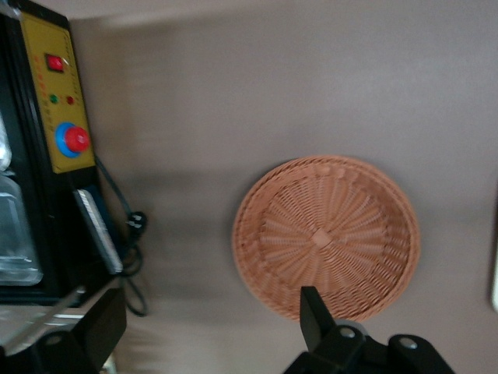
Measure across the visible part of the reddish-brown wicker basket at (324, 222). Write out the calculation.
Physical size ≈ 29.0 cm
Edges: (232, 236), (418, 239)
Size in pixels = √((418 − 232)² + (239 − 236)²) = 186 px
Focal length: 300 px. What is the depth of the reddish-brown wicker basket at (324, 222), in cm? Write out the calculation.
Distance from the camera = focal length × physical size / size in pixels = 300 × 29.0 / 186 = 46.8 cm
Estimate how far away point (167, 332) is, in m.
0.637
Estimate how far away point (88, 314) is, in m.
0.119
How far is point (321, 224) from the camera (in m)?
0.516
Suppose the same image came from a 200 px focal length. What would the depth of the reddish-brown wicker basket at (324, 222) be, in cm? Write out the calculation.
Distance from the camera = focal length × physical size / size in pixels = 200 × 29.0 / 186 = 31.2 cm
